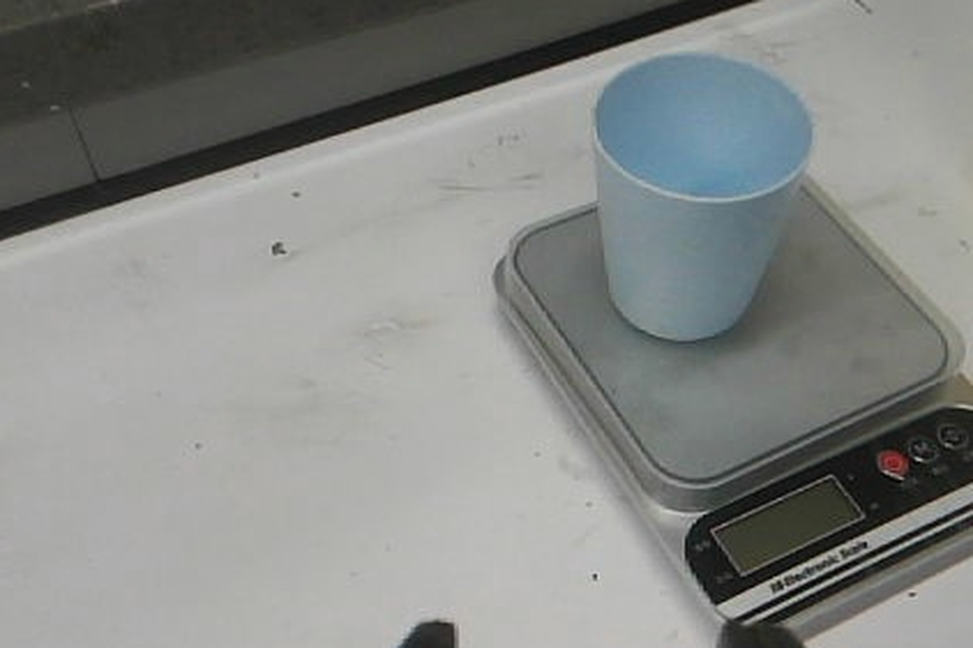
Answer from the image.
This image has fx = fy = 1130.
Find the distance between the scale and the camera.
=> Somewhere near 423 mm.
Judging by the image, how wide do you think the cup at pixel (704, 137) is?
=> It's about 66 mm across.
Q: distance between the scale at pixel (812, 460) and the cup at pixel (704, 137)?
=> They're about 127 mm apart.
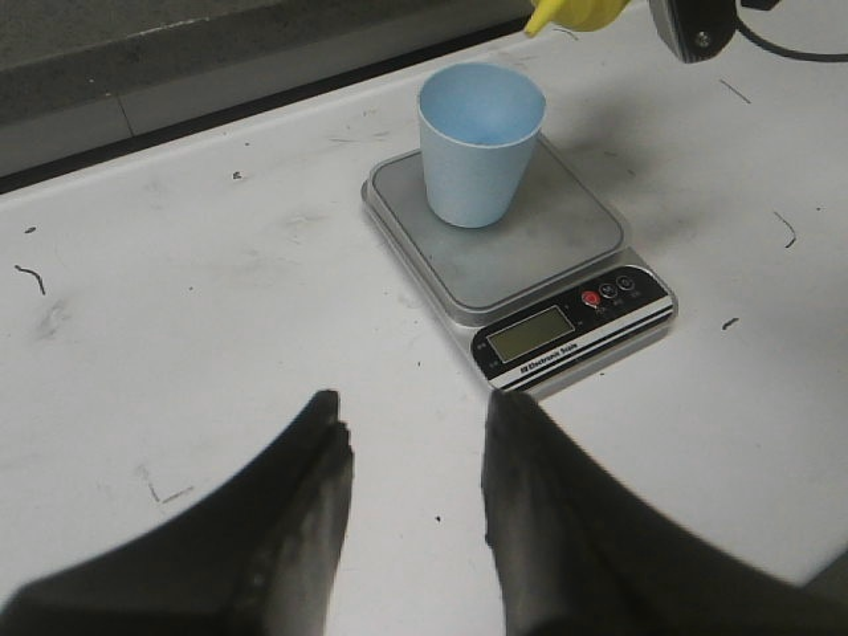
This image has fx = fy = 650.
Find the distance between the cup and the camera.
=> Somewhere near 421 mm.
Q: distance between the cup at pixel (481, 111) and the scale at pixel (543, 294)?
=> They're about 125 mm apart.
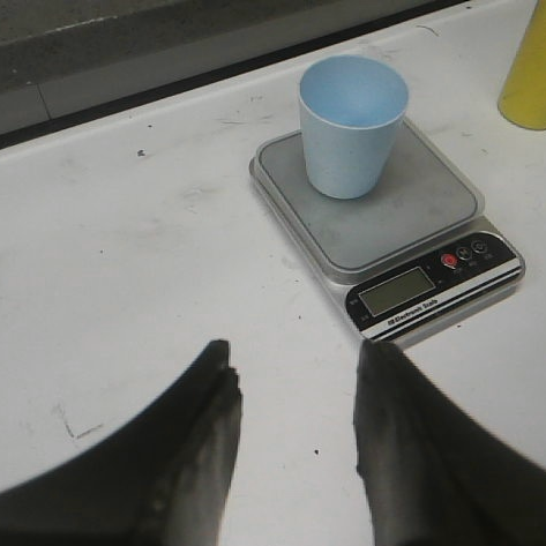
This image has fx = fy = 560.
Find the distance between the scale and the camera.
=> Somewhere near 420 mm.
Q: distance between the cup at pixel (353, 98) and the scale at pixel (408, 256)?
=> They're about 124 mm apart.
